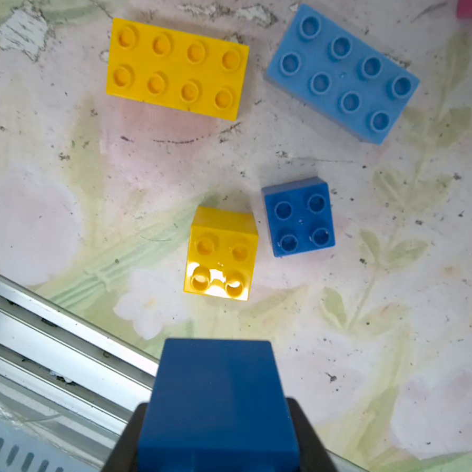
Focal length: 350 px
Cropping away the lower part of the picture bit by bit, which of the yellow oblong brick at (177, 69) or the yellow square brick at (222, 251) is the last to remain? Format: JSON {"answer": "the yellow oblong brick"}
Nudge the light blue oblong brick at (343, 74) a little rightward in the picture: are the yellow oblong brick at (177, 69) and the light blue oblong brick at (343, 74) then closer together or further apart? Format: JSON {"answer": "further apart"}
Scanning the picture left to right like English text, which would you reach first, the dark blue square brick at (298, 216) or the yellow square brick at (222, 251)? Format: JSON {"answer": "the yellow square brick"}
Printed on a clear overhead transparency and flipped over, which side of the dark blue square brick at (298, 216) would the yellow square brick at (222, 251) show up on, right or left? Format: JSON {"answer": "right"}
